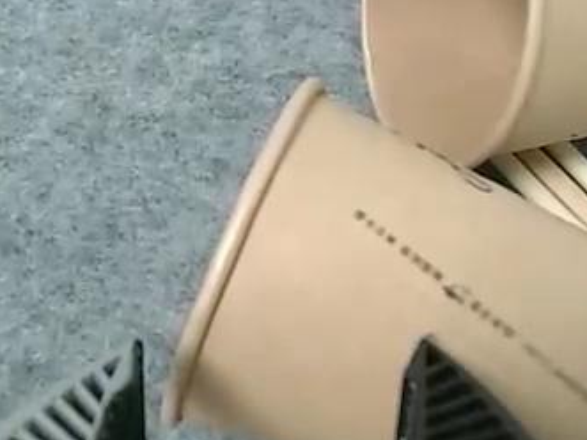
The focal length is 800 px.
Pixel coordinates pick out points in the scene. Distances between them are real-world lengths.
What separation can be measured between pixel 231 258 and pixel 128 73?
0.118 meters

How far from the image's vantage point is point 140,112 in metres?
0.219

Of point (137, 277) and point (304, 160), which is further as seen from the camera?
point (137, 277)

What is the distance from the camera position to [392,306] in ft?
0.415

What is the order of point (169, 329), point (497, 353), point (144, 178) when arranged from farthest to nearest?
point (144, 178), point (169, 329), point (497, 353)

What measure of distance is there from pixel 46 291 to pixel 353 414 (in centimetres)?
9.2

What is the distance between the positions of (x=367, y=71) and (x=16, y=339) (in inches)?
4.41

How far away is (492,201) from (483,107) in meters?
0.076

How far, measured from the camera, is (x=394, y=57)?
0.701ft

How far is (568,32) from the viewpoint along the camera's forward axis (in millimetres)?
161

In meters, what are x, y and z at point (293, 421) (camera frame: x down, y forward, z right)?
(0.033, 0.132, 0.000)

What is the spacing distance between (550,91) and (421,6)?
5.6 centimetres

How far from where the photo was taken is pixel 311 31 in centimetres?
23.7

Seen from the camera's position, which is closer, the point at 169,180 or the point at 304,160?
the point at 304,160

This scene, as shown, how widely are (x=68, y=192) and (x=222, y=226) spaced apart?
0.137 ft

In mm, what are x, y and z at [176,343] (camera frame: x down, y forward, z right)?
(29, 184, -27)

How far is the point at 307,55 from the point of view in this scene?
232mm

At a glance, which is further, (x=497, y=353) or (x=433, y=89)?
(x=433, y=89)

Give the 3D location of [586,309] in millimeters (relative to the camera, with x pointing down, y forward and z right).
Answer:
(14, 131, 45)

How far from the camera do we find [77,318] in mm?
186

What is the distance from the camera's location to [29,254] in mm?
194

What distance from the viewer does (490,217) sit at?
0.444ft

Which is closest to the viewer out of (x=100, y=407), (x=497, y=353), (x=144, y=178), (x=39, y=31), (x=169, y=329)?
(x=100, y=407)
